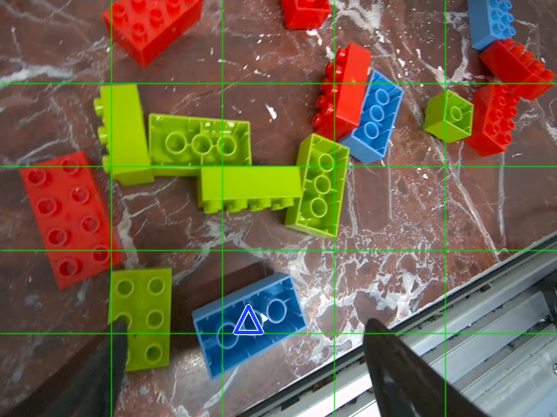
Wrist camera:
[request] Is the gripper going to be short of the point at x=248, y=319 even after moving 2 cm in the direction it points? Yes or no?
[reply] Yes
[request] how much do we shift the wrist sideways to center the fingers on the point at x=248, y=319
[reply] Right: 0.4 cm
